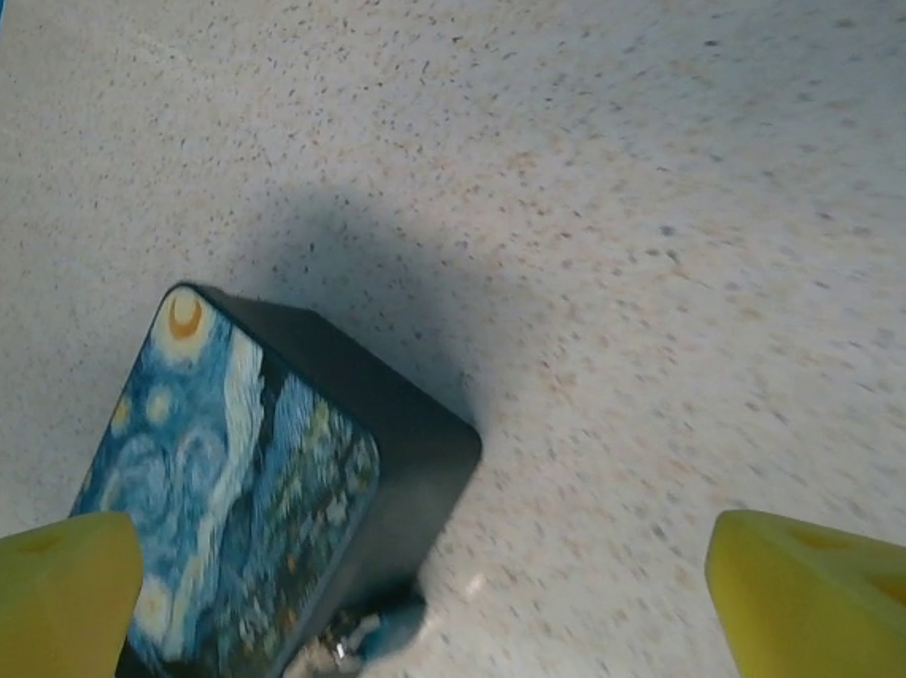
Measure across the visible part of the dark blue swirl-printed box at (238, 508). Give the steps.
Actual size ≈ 14.3 cm
Edge pixels: (99, 447), (408, 584)
Size in pixels = √((408 − 99)² + (584 − 447)²) = 338 px
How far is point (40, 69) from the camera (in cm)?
50.8
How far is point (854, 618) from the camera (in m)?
0.063
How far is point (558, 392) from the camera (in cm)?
23.8
